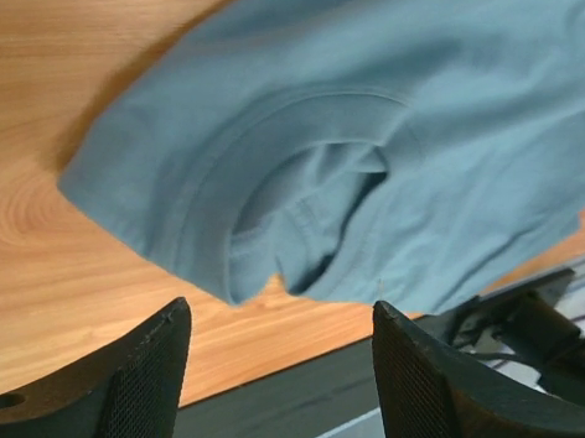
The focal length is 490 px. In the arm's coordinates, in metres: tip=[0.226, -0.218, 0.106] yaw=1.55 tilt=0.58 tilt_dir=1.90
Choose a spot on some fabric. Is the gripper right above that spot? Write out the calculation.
Fabric: pixel (400, 118)
Spot straight below the gripper: (188, 198)
Gap right in the picture ≈ 0.121 m
Gap up in the picture ≈ 0.006 m
Picture right, in the arm's axes = (cos(yaw), sin(yaw)) = (cos(1.55), sin(1.55)) = (0.021, 1.000)
Picture up, in the arm's axes = (-sin(yaw), cos(yaw)) = (-1.000, 0.021)
Move = gap right × picture right + gap up × picture up = 0.121 × (0.021, 1.000) + 0.006 × (-1.000, 0.021) = (-0.003, 0.121) m
New position = tip + move = (0.226, -0.218) + (-0.003, 0.121) = (0.223, -0.097) m
Length of the move = √((-0.003)² + 0.121²) = 0.121 m
Lined up (within 0.02 m)? 0.121 ≥ 0.02, so no
